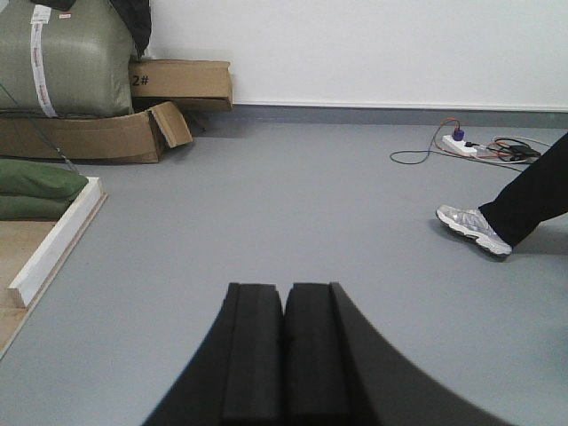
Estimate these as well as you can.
<question>Say whether pixel (15, 242) sits closer to the lens than pixel (161, 381) does.</question>
<answer>No.</answer>
<question>Depth reading at pixel (328, 194), in m?</question>
<answer>1.93m.</answer>
<question>Pixel (256, 134) or pixel (98, 219): which one is farther away from the camera?</question>
<answer>Pixel (256, 134).</answer>
<question>Now determine: pixel (216, 299) or pixel (78, 191), which is farther from the camera?</question>
<answer>Pixel (78, 191).</answer>
<question>How far is it from pixel (15, 242) over to pixel (256, 134), in m?</question>
<answer>1.32m.</answer>
<question>Length of the straight line joining pixel (161, 381) and pixel (98, 219), in m?</question>
<answer>0.83m.</answer>
